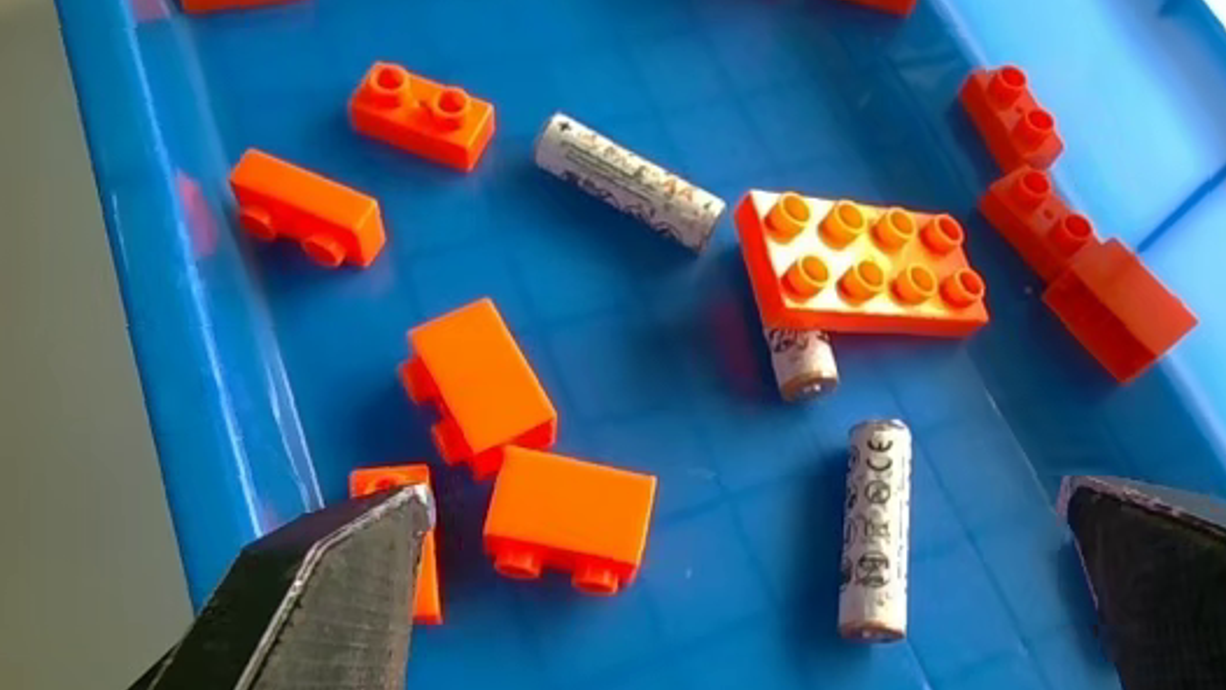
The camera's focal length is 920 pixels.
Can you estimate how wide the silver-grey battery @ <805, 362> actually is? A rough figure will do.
13 millimetres
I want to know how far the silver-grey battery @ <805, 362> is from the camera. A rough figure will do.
194 millimetres
